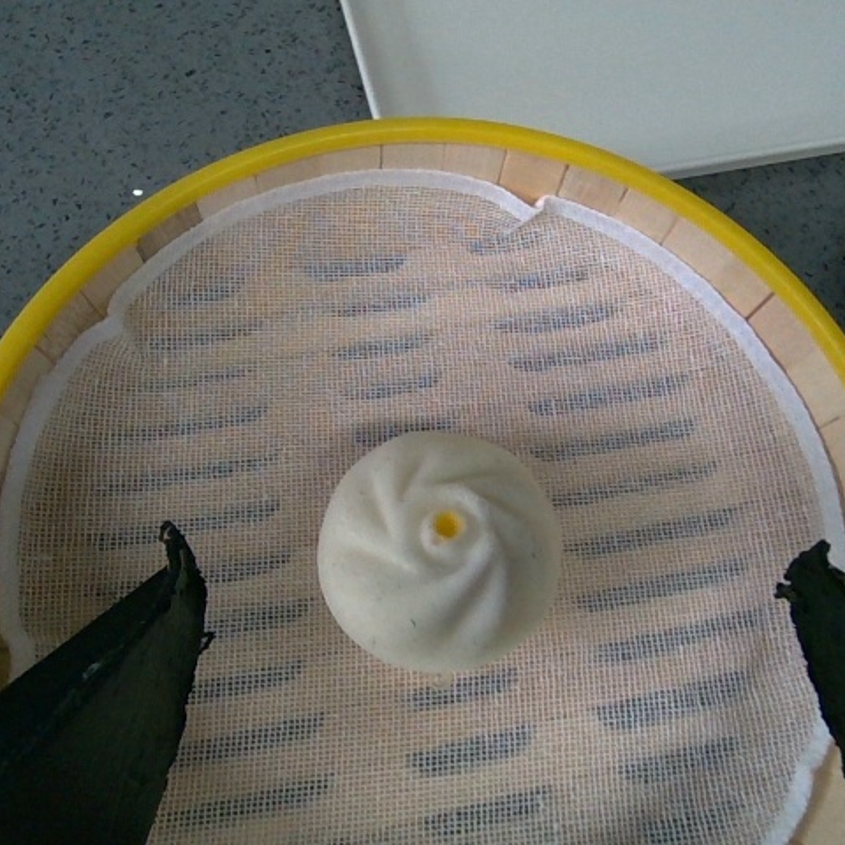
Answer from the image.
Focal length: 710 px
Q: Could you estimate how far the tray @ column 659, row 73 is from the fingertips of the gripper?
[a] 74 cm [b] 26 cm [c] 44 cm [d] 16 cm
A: b
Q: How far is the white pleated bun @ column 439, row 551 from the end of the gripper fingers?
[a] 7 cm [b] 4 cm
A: b
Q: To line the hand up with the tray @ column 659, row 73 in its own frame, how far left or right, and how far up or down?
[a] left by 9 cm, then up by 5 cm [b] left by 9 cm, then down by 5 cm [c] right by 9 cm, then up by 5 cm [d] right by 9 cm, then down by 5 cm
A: c
